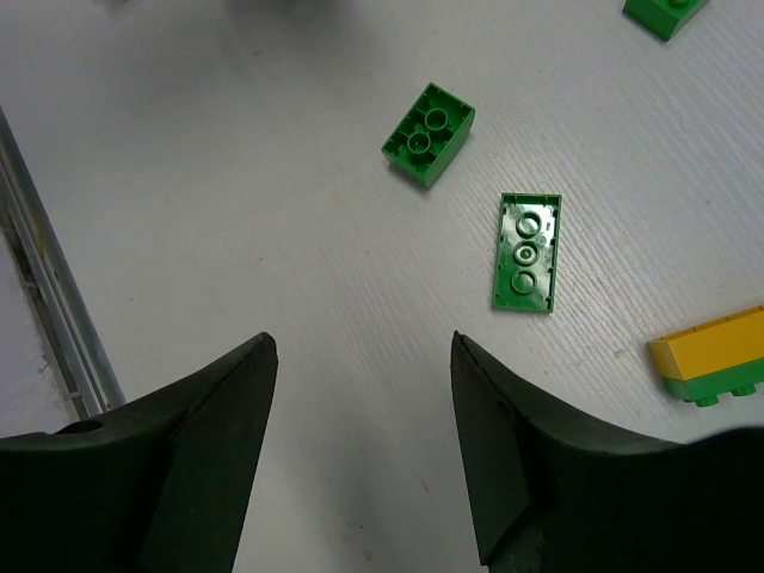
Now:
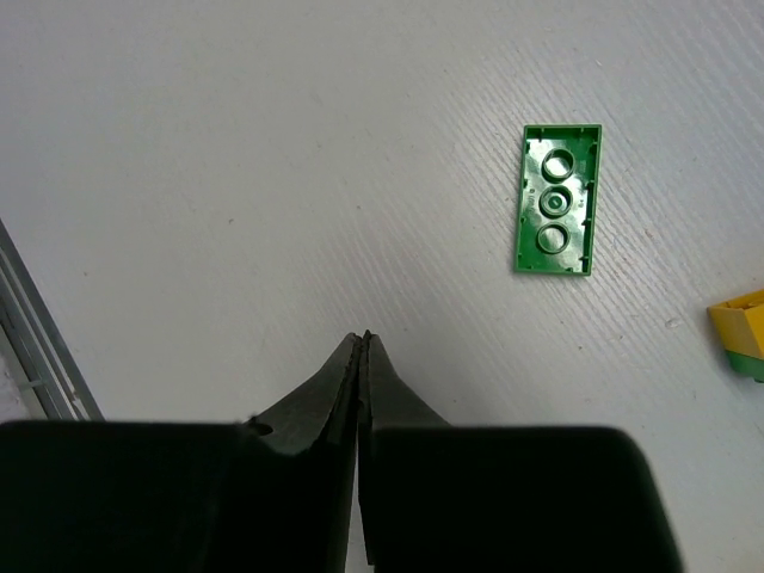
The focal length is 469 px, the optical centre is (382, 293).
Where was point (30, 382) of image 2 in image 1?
[70, 393]
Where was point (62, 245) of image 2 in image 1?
[112, 274]
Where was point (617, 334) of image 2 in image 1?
[576, 362]
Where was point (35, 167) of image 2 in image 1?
[95, 208]
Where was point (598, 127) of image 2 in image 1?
[559, 196]
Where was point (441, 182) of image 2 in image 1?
[435, 234]
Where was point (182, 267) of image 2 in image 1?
[215, 296]
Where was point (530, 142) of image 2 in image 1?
[507, 206]
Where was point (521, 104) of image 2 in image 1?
[500, 176]
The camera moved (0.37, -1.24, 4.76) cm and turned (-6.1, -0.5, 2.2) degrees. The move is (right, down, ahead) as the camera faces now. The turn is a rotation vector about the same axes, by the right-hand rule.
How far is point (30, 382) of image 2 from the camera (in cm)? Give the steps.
Same point in image 1: (70, 393)
Lens distortion: small
Corrected for the turn = (70, 393) rotated by (6.1, 0.5, -2.2) degrees = (84, 353)
Shift in x = 84 - 30 = 54 px
Pixels from centre = 84 - 382 = -298 px
Depth = (focal length * move right - pixels from centre * move ahead) / shift = (469 * 0.37 - (-298) * 4.76) / 54 = (173.53 - (-1418.48)) / 54 = 1592.01 / 54 = 29.5 cm
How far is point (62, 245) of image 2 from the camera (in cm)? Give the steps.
Same point in image 1: (112, 274)
Lens distortion: small
Corrected for the turn = (112, 274) rotated by (6.1, 0.5, -2.2) degrees = (114, 234)
Shift in x = 114 - 62 = 52 px
Pixels from centre = 114 - 382 = -268 px
Depth = (focal length * move right - pixels from centre * move ahead) / shift = (469 * 0.37 - (-268) * 4.76) / 52 = (173.53 - (-1275.68)) / 52 = 1449.21 / 52 = 27.9 cm
